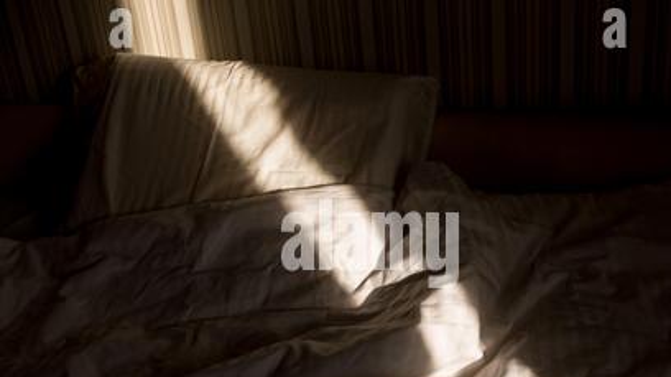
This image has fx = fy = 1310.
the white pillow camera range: 2.5 m
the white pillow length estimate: 0.7 m
